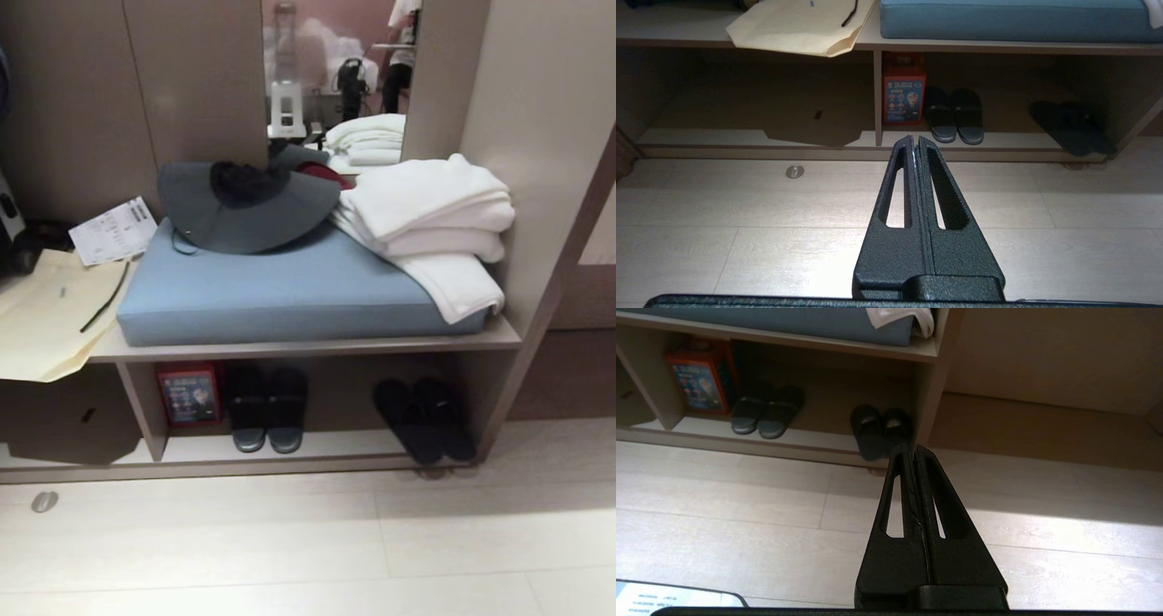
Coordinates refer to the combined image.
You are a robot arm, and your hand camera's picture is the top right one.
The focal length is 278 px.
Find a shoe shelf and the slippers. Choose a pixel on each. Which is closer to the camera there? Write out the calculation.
Shoe shelf: pixel (877, 102), depth ≈ 78.2 cm
Slippers: pixel (1072, 128), depth ≈ 94.8 cm
Compare the depths: 78.2 < 94.8
Closer to the camera: shoe shelf
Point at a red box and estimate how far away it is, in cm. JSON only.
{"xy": [904, 92], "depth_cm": 88.7}
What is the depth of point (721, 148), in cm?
90.4
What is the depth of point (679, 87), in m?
1.07
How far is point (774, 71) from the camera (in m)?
1.16
